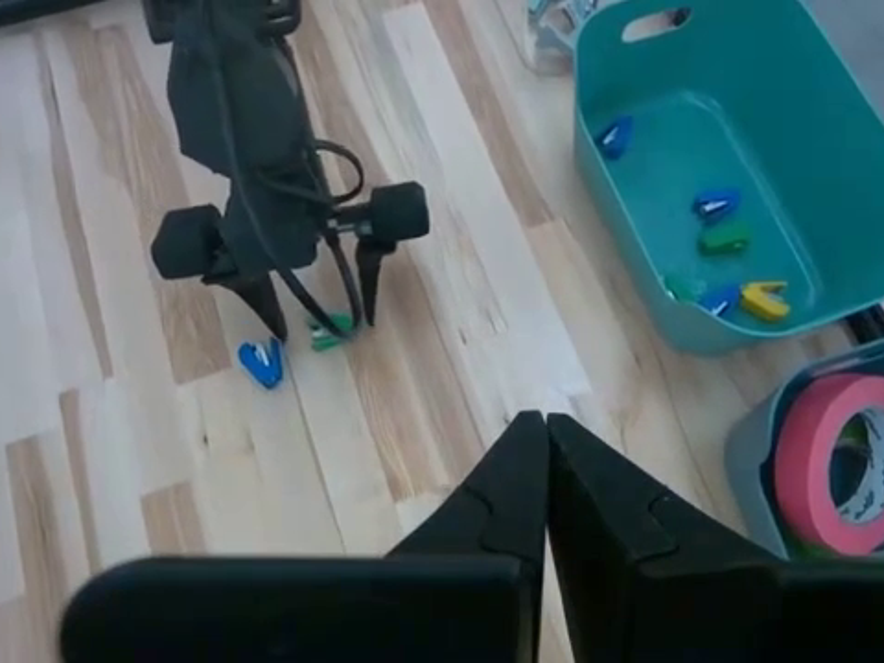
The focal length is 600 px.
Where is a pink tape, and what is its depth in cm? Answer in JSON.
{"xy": [849, 527], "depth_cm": 39.4}
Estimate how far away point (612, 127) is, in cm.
53.5
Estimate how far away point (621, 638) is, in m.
0.06
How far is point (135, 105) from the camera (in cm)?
54.6
